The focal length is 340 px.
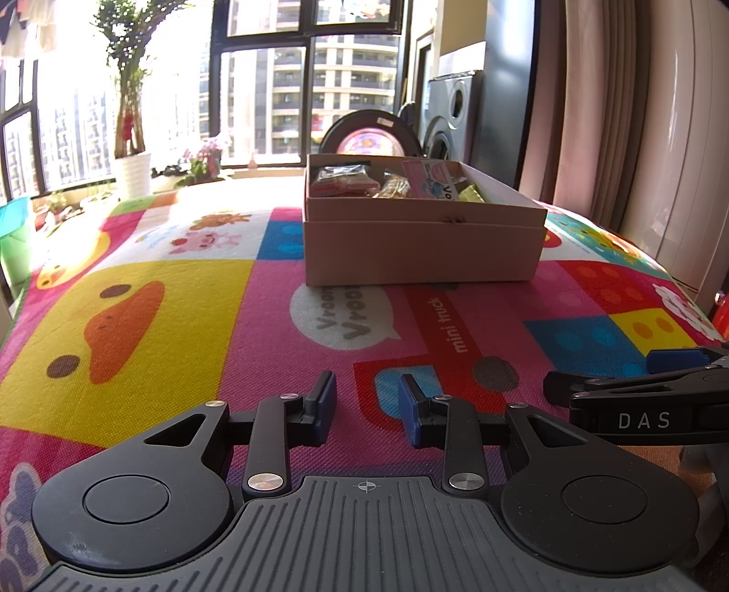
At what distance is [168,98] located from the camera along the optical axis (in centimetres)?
217.2

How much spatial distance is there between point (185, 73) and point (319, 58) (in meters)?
1.169

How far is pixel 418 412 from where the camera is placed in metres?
0.099

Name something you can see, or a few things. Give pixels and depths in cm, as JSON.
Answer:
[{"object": "open cardboard box", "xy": [424, 253], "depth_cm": 24.0}, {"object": "white potted plant", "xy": [132, 176], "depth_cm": 164.4}, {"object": "patterned tablecloth", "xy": [159, 328], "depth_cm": 18.5}]

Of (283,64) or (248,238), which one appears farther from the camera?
(283,64)

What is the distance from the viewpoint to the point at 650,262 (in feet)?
1.240

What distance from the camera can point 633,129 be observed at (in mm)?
524

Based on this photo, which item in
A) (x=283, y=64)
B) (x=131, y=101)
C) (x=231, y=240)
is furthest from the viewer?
(x=283, y=64)

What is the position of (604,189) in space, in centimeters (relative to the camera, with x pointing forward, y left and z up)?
(62.3, -55.3, 27.1)

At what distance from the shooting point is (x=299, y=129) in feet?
7.480

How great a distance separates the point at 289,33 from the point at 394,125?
1.236m

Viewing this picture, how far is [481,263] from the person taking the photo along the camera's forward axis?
0.832ft

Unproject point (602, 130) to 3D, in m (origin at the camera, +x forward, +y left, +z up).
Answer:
(0.543, -0.514, 0.384)

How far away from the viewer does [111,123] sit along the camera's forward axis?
237.8 cm

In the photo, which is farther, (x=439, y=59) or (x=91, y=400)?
(x=439, y=59)

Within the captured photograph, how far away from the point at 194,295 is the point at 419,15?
2179 millimetres

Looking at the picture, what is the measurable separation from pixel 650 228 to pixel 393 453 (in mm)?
770

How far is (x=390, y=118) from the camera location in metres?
1.403
